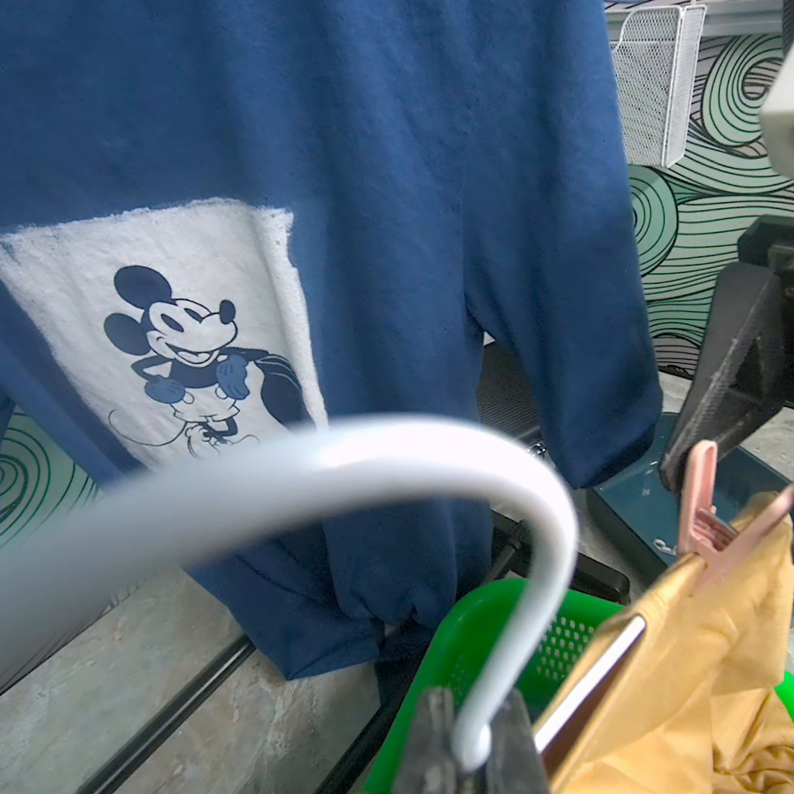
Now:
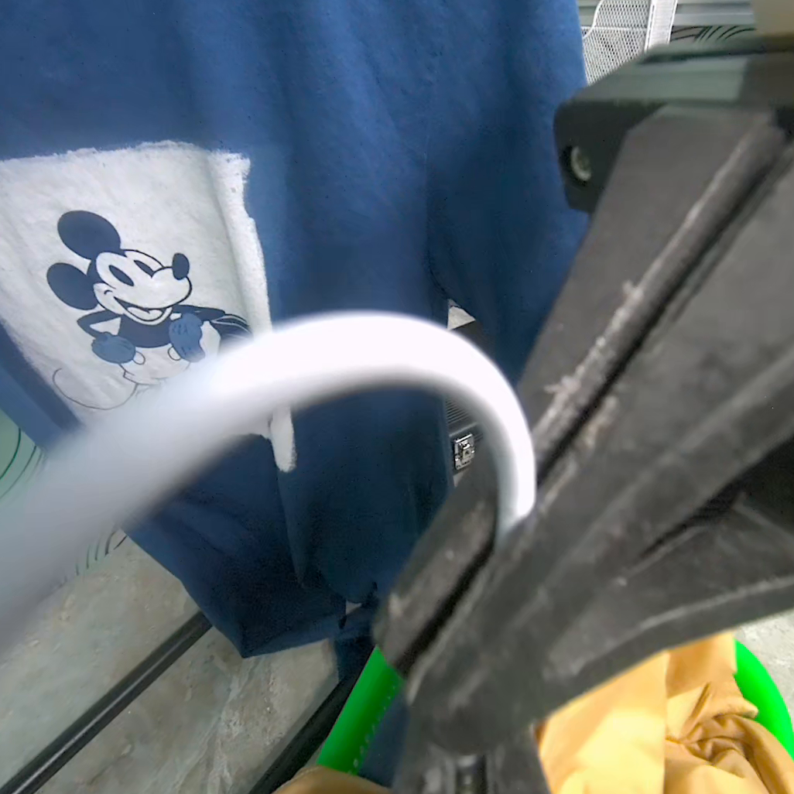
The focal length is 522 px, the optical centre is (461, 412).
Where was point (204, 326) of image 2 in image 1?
[249, 366]
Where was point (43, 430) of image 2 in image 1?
[97, 464]
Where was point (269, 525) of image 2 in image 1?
[311, 551]
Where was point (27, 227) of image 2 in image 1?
[86, 282]
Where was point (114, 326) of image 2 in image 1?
[165, 370]
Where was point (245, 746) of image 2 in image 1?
[291, 768]
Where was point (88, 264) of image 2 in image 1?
[142, 313]
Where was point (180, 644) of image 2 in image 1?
[229, 664]
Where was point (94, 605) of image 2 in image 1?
[145, 626]
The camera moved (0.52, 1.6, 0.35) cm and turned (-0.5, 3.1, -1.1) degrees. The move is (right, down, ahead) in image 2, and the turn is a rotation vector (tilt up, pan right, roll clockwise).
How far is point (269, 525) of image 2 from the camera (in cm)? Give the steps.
Match in image 1: (311, 551)
Lens distortion: small, but non-square pixels can throw off triangulation
Estimated depth ≈ 43.1 cm
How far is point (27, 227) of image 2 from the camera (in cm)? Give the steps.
Match in image 1: (86, 282)
Lens distortion: small, but non-square pixels can throw off triangulation
Estimated depth ≈ 26.2 cm
